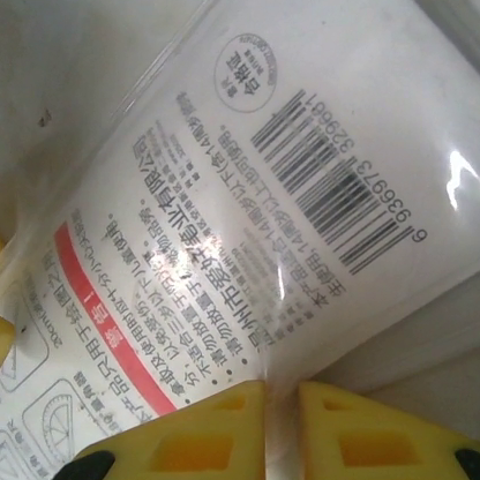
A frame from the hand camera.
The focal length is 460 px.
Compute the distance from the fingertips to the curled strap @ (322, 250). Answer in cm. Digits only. No curled strap visible
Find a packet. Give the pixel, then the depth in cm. (353, 181), 8.3 cm
